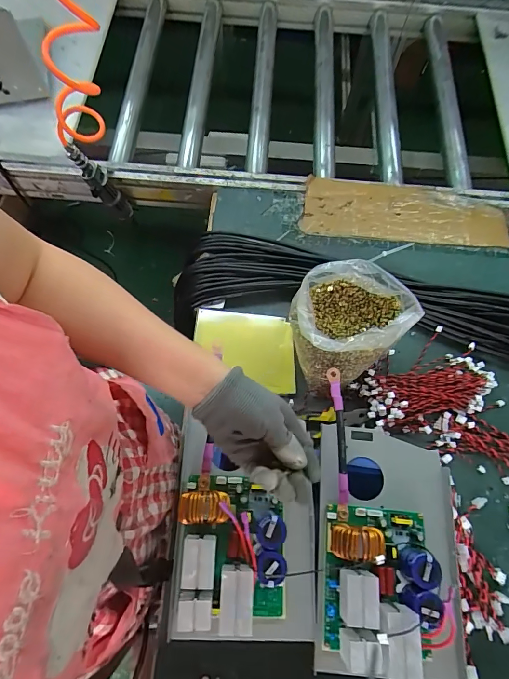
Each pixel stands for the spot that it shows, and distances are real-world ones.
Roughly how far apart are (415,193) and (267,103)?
56.2 cm

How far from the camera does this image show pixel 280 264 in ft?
2.20

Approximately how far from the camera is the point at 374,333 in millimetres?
512

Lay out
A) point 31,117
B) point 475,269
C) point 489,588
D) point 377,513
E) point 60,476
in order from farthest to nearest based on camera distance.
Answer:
point 31,117
point 475,269
point 489,588
point 377,513
point 60,476

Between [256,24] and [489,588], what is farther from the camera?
[256,24]

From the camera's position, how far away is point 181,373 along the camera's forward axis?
0.35 m

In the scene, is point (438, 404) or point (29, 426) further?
point (438, 404)

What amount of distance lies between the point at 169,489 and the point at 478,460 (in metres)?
0.47

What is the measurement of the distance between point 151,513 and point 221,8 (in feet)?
3.89

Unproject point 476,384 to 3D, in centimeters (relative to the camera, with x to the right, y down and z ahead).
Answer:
(36.4, 7.4, 60.8)

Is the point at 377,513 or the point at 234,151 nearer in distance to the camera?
the point at 377,513

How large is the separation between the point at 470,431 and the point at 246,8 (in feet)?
3.73

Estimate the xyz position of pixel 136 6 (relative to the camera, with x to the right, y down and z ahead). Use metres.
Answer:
(-0.307, -0.862, 0.961)

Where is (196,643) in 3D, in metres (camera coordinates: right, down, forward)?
(-0.066, 0.347, 0.424)

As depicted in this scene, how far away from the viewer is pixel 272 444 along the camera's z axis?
0.35 m

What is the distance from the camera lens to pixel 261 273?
0.66 metres

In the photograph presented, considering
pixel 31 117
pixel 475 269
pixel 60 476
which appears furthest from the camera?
pixel 31 117

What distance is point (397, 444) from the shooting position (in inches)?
19.94

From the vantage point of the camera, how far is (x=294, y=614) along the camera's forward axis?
1.424ft

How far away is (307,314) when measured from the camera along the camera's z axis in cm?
51.6

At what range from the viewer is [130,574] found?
1.123 ft

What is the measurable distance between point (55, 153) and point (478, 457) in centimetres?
97.2

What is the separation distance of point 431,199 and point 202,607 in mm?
776
